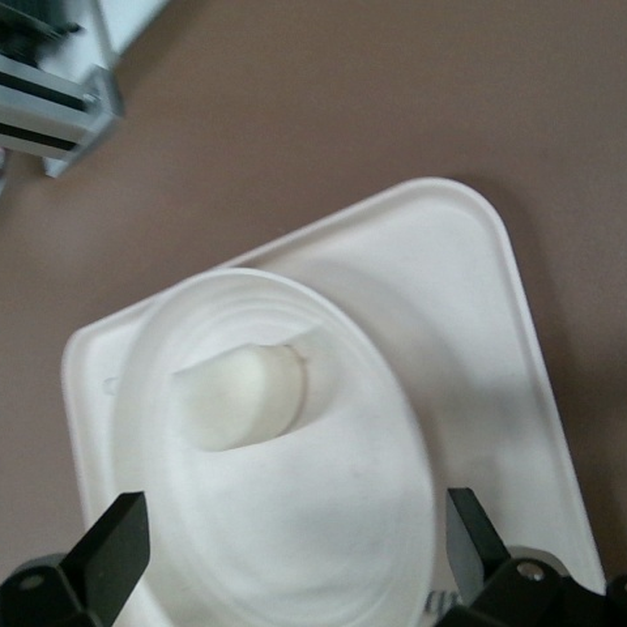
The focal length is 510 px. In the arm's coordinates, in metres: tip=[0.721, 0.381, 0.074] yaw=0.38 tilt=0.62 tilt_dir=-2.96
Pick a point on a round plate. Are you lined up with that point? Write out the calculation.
Round plate: at (354, 457)
Spot straight below the gripper: (398, 449)
Gap right in the picture ≈ -0.023 m
Gap up in the picture ≈ -0.007 m
Picture right, in the arm's axes = (cos(yaw), sin(yaw)) = (cos(0.38), sin(0.38)) = (0.929, 0.371)
Picture up, in the arm's axes = (-sin(yaw), cos(yaw)) = (-0.371, 0.929)
Move = gap right · picture right + gap up · picture up = -0.023 · (0.929, 0.371) + (-0.007) · (-0.371, 0.929) = (-0.019, -0.015) m
New position = tip + move = (0.721, 0.381) + (-0.019, -0.015) = (0.702, 0.366) m
Length of the move = √((-0.019)² + (-0.015)²) = 0.024 m
Lined up (within 0.02 m)? 0.024 ≥ 0.02, so no
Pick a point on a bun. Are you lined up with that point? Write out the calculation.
Bun: at (243, 392)
Spot straight below the gripper: (398, 449)
Gap right in the picture ≈ -0.069 m
Gap up in the picture ≈ 0.023 m
Picture right, in the arm's axes = (cos(yaw), sin(yaw)) = (cos(0.38), sin(0.38)) = (0.929, 0.371)
Picture up, in the arm's axes = (-sin(yaw), cos(yaw)) = (-0.371, 0.929)
Move = gap right · picture right + gap up · picture up = -0.069 · (0.929, 0.371) + 0.023 · (-0.371, 0.929) = (-0.073, -0.004) m
New position = tip + move = (0.721, 0.381) + (-0.073, -0.004) = (0.648, 0.377) m
Length of the move = √((-0.073)² + (-0.004)²) = 0.073 m
Lined up (within 0.02 m)? 0.073 ≥ 0.02, so no
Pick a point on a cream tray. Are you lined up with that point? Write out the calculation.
Cream tray: at (498, 301)
Spot straight below the gripper: (398, 449)
Gap right in the picture ≈ 0.044 m
Gap up in the picture ≈ 0.065 m
Picture right, in the arm's axes = (cos(yaw), sin(yaw)) = (cos(0.38), sin(0.38)) = (0.929, 0.371)
Picture up, in the arm's axes = (-sin(yaw), cos(yaw)) = (-0.371, 0.929)
Move = gap right · picture right + gap up · picture up = 0.044 · (0.929, 0.371) + 0.065 · (-0.371, 0.929) = (0.017, 0.077) m
New position = tip + move = (0.721, 0.381) + (0.017, 0.077) = (0.738, 0.458) m
Length of the move = √(0.017² + 0.077²) = 0.079 m
Lined up (within 0.02 m)? 0.079 ≥ 0.02, so no
